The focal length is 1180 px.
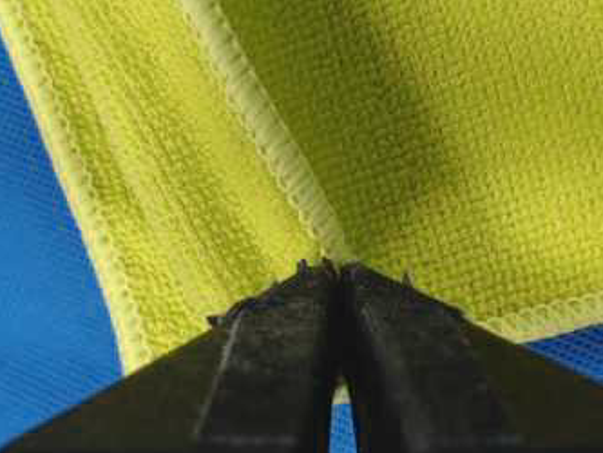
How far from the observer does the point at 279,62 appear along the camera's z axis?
176 millimetres

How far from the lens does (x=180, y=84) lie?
0.177 m

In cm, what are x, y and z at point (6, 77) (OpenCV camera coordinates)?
(-4.9, -2.5, 19.7)

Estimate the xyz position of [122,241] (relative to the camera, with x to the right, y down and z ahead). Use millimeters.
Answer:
(-28, 2, 181)

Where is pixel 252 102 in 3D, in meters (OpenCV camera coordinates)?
(-0.007, -0.018, 0.167)

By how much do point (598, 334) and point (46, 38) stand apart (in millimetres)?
100

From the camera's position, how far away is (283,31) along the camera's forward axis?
0.177 metres

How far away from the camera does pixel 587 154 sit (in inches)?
6.92

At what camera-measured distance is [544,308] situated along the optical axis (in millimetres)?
179

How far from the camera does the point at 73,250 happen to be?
20.1 centimetres

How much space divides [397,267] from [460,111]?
2.6cm

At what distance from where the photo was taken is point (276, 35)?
17.7 cm

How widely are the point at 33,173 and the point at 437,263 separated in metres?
0.071

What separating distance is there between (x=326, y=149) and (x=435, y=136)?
0.017 m

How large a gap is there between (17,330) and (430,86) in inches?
3.36

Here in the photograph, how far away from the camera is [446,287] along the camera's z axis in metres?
0.180

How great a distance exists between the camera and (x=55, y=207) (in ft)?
0.658
